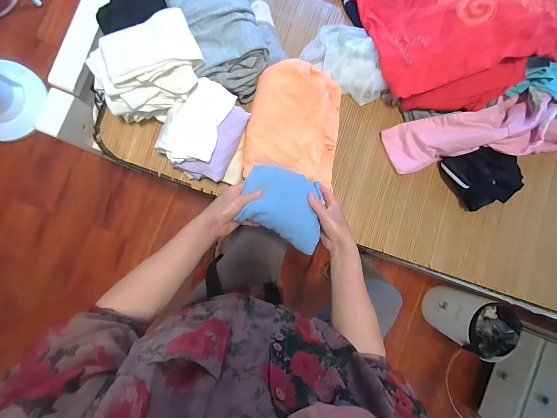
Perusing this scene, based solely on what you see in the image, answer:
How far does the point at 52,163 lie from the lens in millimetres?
957

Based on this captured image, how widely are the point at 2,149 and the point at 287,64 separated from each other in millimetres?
1107

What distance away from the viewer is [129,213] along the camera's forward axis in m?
1.016

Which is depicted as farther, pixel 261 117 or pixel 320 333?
pixel 261 117

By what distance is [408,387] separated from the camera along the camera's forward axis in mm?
371

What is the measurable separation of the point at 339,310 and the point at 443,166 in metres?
0.537

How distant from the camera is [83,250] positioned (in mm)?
973

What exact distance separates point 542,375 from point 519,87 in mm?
1035

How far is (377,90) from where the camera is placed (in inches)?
26.81

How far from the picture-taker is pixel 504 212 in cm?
77.6

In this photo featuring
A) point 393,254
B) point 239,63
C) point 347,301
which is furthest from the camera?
point 393,254

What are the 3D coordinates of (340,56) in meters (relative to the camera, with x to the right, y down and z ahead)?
(0.160, -0.396, 0.660)

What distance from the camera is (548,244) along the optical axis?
0.755 m

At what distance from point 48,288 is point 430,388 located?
167.0cm

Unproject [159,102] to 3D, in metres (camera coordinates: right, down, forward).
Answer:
(-0.258, -0.230, 0.550)

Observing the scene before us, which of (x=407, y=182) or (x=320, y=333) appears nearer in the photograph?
(x=320, y=333)

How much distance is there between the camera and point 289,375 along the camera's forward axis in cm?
29.3

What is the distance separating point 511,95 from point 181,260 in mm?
925

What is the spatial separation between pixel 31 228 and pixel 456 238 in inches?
57.33

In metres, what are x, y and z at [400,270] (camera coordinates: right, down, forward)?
(0.555, 0.281, 1.157)

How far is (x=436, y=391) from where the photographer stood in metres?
1.169

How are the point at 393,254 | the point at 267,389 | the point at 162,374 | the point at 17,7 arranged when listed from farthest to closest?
1. the point at 17,7
2. the point at 393,254
3. the point at 267,389
4. the point at 162,374
